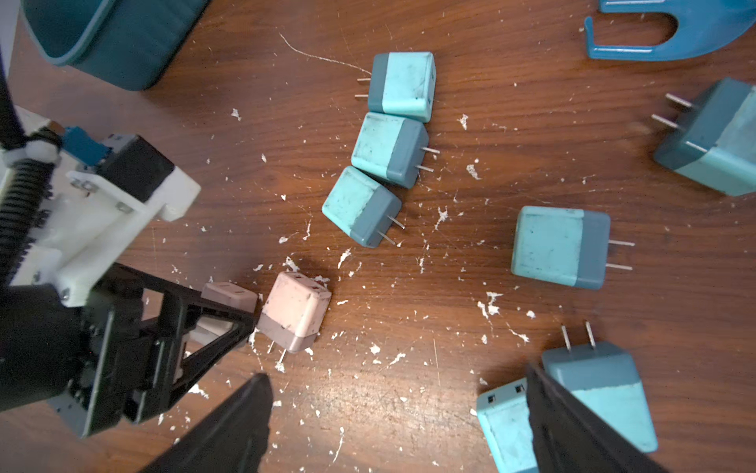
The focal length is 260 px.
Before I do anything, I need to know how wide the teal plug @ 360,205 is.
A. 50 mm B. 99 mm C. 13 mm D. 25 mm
A

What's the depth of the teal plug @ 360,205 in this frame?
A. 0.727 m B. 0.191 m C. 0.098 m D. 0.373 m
B

